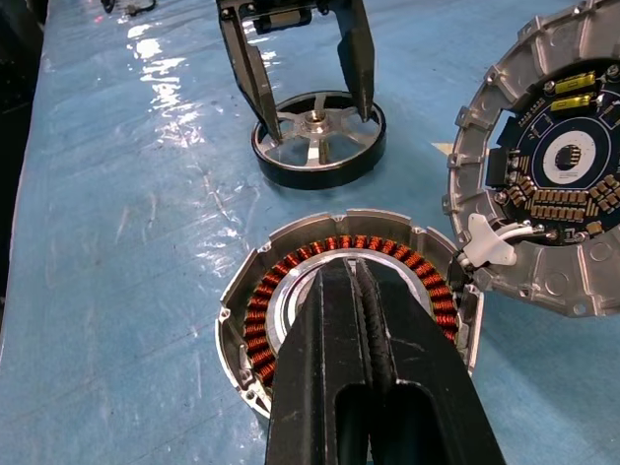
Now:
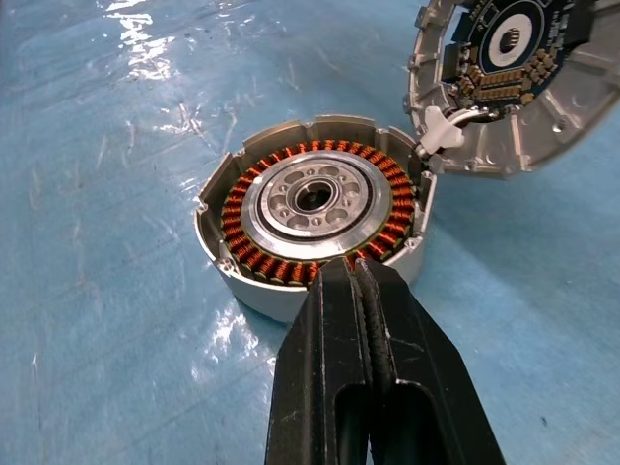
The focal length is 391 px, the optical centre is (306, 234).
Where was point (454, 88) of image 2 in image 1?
[502, 196]
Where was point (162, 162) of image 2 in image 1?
[182, 240]
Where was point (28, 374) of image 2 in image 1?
out of view
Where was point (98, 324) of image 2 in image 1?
[103, 434]
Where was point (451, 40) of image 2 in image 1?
[497, 144]
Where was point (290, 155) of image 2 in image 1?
[319, 251]
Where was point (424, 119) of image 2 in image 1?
[467, 225]
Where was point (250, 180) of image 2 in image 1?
[276, 280]
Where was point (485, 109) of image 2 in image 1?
[540, 227]
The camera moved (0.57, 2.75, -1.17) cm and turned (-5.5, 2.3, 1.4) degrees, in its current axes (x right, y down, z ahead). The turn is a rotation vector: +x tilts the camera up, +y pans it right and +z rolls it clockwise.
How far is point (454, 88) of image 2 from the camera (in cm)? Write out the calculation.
In image 1: (502, 196)
Lens distortion: small
Corrected for the turn = (502, 196) rotated by (5.5, -2.3, -1.4) degrees = (484, 154)
Parallax in y = 154 - 88 = 66 px
Pixels from centre = 154 - 234 = -80 px
Depth = (focal length * move down - pixels from centre * move ahead) / parallax = (391 * 2.75 - (-80) * (-1.17)) / 66 = (1075.25 - 93.6) / 66 = 981.65 / 66 = 14.9 cm
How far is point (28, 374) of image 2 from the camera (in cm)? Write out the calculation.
In image 1: out of view, so can't triangulate
Estimated depth: about 16.2 cm
